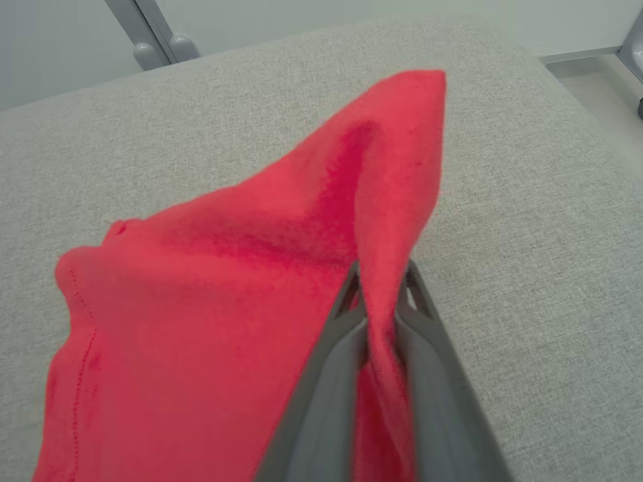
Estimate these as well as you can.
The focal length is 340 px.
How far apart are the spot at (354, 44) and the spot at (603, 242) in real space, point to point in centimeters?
27.6
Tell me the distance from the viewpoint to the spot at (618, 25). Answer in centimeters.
64.6
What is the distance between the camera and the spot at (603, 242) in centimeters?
19.0
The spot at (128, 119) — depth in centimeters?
30.8
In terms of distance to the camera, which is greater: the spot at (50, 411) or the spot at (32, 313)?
spot at (32, 313)
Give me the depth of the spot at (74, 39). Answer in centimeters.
61.3
